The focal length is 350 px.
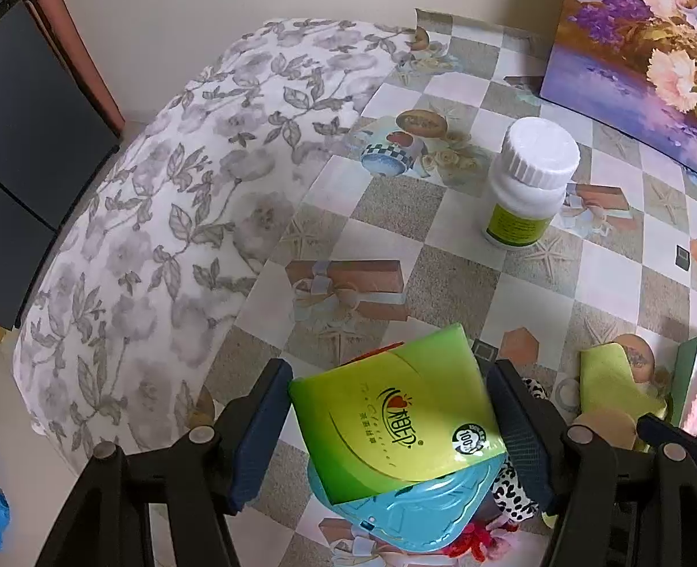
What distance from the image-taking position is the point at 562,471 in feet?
0.20

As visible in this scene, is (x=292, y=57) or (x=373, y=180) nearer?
(x=373, y=180)

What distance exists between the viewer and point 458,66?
14.38 inches

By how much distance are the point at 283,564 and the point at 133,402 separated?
0.617 feet

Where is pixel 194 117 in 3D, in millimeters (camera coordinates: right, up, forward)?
(-209, 216, 399)

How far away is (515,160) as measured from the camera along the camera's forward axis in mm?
183

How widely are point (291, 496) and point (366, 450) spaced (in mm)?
162

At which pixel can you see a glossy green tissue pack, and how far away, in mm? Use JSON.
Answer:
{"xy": [397, 414], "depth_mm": 104}

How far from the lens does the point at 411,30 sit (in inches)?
16.17

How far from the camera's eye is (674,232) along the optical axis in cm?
23.9

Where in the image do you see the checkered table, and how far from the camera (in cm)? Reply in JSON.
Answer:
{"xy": [446, 282], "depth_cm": 26.4}

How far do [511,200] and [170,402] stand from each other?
306 millimetres

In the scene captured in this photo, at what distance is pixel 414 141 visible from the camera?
32.2 centimetres

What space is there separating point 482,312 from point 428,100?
0.797ft

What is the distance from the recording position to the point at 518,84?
0.34 metres

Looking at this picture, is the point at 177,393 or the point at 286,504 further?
the point at 177,393

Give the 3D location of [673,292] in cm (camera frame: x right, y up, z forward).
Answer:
(29.7, -1.1, 22.0)

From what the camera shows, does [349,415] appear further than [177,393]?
No

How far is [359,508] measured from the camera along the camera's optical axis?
138 mm
